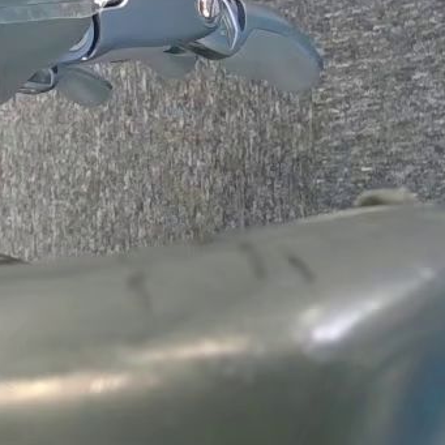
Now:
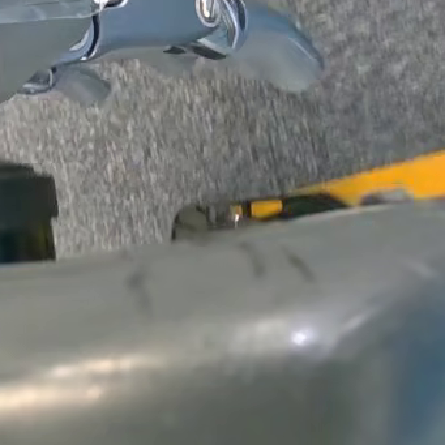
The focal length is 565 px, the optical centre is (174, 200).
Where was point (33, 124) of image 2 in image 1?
[30, 154]
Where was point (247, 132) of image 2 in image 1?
[242, 206]
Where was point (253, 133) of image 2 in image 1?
[248, 209]
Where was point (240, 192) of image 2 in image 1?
hidden
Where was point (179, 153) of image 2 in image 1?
[171, 213]
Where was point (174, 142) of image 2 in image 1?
[168, 202]
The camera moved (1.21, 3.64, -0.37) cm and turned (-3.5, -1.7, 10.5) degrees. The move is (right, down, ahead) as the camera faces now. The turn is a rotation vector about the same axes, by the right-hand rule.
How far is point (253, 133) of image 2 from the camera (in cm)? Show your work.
Match in image 1: (248, 209)
Lens distortion: small
Corrected for the turn = (248, 209) rotated by (3.5, 1.7, -10.5) degrees = (262, 159)
Shift in y = 159 - 133 = 26 px
Pixels from centre = 159 - 200 = -41 px
Depth = (focal length * move down - pixels from centre * move ahead) / shift = (565 * 3.64 - (-41) * (-0.37)) / 26 = (2056.6 - 15.17) / 26 = 2041.43 / 26 = 78.5 cm
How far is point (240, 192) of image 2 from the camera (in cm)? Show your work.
Match in image 1: hidden, so can't triangulate
Estimated depth: about 79.5 cm
